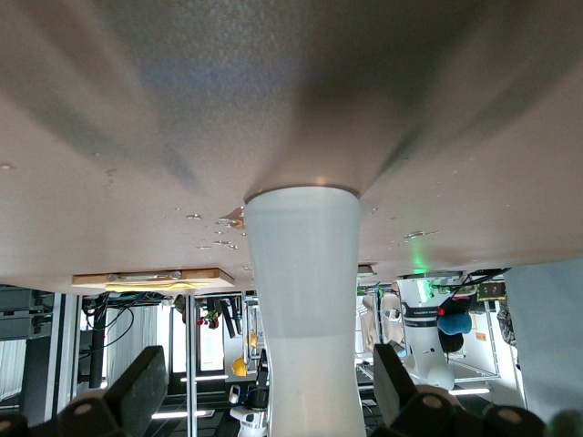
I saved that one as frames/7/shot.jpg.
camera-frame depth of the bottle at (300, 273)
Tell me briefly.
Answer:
The bottle at (300, 273) sits about 18.3 centimetres away.
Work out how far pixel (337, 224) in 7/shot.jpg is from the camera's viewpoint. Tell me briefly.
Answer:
It's roughly 19.0 centimetres from the lens.
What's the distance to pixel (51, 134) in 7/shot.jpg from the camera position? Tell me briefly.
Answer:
About 11.8 centimetres from the camera.
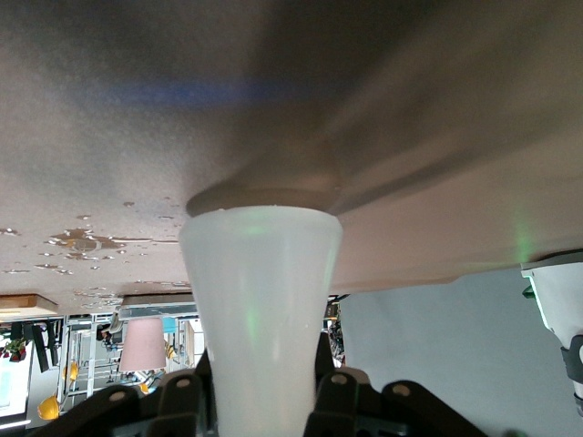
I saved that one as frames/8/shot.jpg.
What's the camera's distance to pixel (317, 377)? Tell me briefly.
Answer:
Close to 12.4 centimetres.
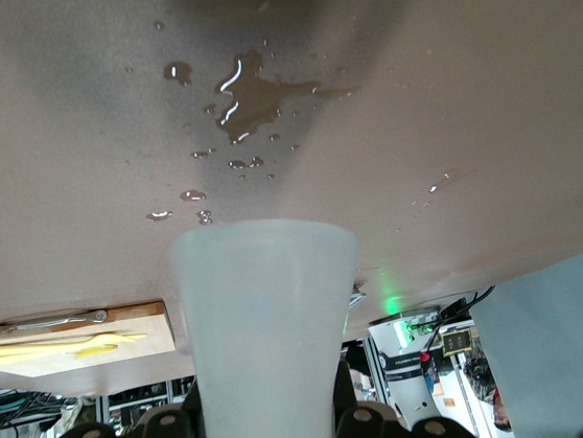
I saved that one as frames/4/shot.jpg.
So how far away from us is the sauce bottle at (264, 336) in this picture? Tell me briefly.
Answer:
Approximately 11.9 centimetres.
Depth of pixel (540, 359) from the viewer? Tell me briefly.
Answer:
Roughly 168.0 centimetres from the viewpoint.
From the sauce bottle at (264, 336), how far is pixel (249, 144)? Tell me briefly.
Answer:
The distance is about 13.0 centimetres.
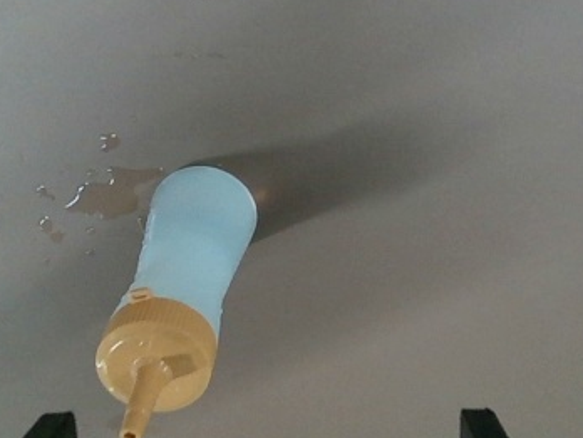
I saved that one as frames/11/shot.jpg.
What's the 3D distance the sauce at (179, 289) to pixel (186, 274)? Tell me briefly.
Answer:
approx 1.4 centimetres
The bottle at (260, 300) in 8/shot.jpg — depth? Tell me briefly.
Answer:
About 11.4 centimetres.
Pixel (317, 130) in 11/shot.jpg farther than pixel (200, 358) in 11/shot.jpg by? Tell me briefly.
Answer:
My estimate is 11.5 centimetres.
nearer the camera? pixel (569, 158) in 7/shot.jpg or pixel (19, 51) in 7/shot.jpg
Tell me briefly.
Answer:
The closer one is pixel (19, 51) in 7/shot.jpg.
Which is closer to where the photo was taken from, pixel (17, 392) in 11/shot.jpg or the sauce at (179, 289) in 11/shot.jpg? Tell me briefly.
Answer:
The sauce at (179, 289) in 11/shot.jpg is nearer the lens.
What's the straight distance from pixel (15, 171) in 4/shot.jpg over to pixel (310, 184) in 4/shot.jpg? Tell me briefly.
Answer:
Straight line: 17.1 centimetres.
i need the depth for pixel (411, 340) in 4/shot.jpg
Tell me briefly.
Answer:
119.7 centimetres, roughly.
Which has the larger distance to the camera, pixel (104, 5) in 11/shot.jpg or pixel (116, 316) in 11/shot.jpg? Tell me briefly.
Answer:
Pixel (104, 5) in 11/shot.jpg, I'd say.
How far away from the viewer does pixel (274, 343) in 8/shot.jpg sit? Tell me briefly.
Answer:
Estimated at 11.5 centimetres.
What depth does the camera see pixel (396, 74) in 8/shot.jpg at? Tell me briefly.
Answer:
Looks like 6.8 centimetres.
